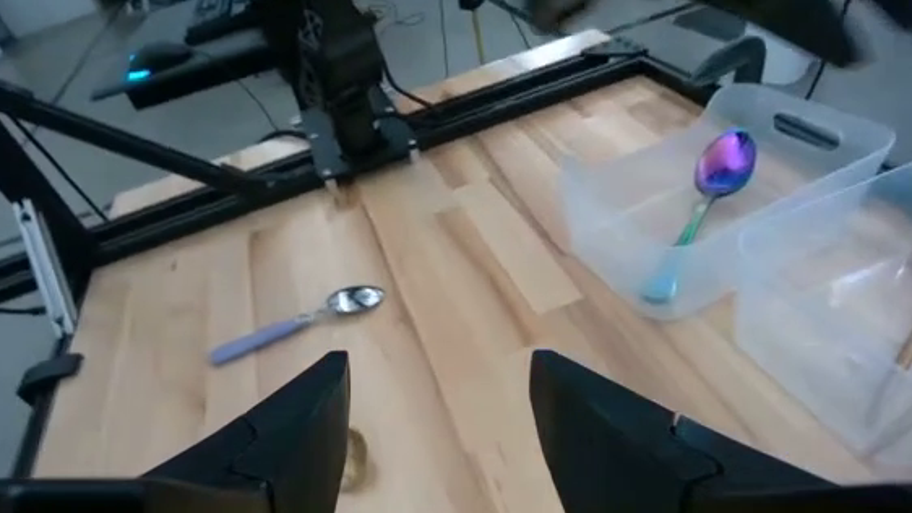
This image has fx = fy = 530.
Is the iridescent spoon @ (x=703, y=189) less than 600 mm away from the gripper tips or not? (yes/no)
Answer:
yes
